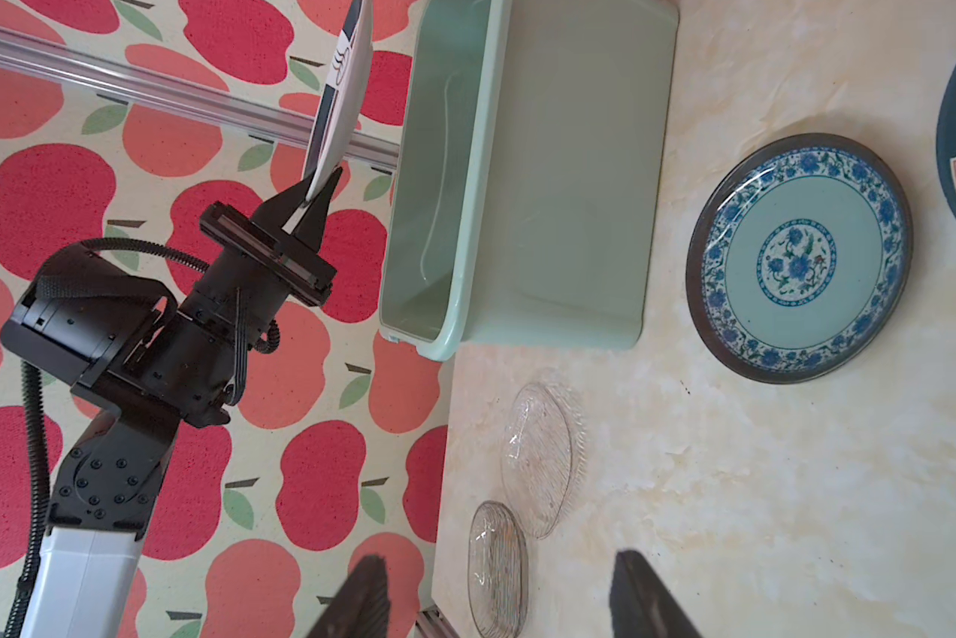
- Which is the smaller object in reality, the small blue-patterned plate seen at (x=797, y=263) or the mint plastic bin seen at (x=531, y=144)?
- The small blue-patterned plate
- Horizontal position check: is the small blue-patterned plate seen at (x=797, y=263) right or left of the mint plastic bin seen at (x=531, y=144) in the image?
- Right
- To bring the small blue-patterned plate seen at (x=797, y=263) over to the mint plastic bin seen at (x=531, y=144), does the robot need to move it down or up in the image?
- Up
